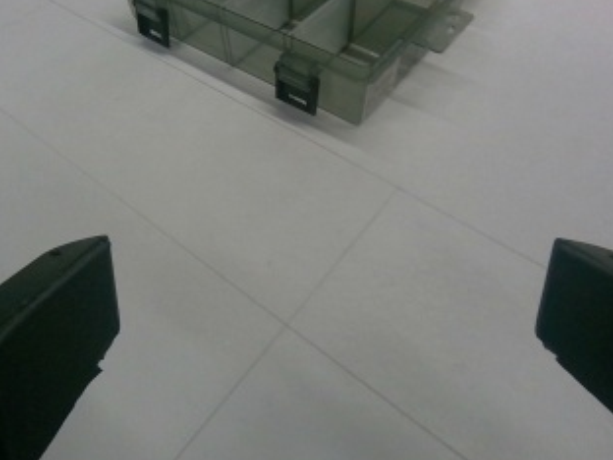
### Need depth of the surface at <285, 390> from the camera. [inches]
Approximately 7 inches.

### Let me know whether the surface at <578, 136> is farther from the camera than 5.4 inches.
Yes.

### distance from the surface at <274, 122> to the surface at <285, 390> (inches)?
Approximately 6 inches.

### Is it the surface at <321, 311> or the surface at <274, 122> that's closer to the camera?
The surface at <321, 311>.

### Depth estimate for the surface at <256, 146>, please. [inches]
Approximately 9 inches.

